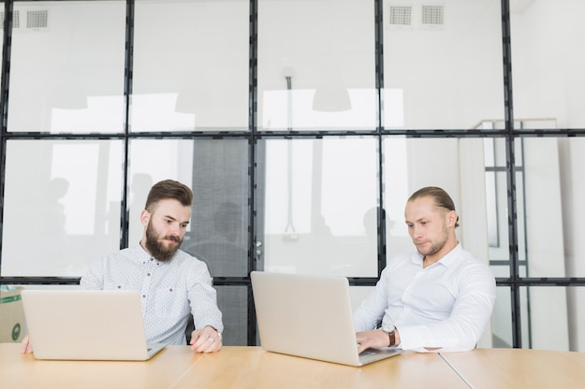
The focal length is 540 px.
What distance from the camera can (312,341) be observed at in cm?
167

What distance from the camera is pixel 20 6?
334 centimetres

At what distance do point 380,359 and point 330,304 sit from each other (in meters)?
0.25

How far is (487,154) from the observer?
10.3 ft

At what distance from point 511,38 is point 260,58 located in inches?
57.8

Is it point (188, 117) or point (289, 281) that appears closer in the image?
point (289, 281)

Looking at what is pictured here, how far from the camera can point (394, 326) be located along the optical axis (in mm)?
1806

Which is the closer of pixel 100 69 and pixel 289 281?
pixel 289 281

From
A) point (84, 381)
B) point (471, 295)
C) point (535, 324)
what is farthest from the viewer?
point (535, 324)

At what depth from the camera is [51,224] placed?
10.4 feet

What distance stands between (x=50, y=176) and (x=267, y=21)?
1.60 meters

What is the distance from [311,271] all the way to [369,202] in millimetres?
522

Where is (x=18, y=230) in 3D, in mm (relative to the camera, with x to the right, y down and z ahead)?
(-1622, 213, 3186)

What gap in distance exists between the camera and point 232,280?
124 inches

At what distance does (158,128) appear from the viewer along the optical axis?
10.5ft

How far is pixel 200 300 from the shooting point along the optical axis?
7.70ft

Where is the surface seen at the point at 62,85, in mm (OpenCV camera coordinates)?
(-1393, -660, 3259)

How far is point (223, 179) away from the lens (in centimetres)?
319

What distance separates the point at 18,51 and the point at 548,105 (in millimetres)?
3194

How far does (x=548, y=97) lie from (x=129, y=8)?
2542 mm

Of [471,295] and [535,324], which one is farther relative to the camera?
[535,324]

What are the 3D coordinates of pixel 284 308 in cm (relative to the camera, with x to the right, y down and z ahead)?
(-3, 37, 173)

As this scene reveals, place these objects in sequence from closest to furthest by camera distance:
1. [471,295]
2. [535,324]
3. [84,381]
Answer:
[84,381] → [471,295] → [535,324]
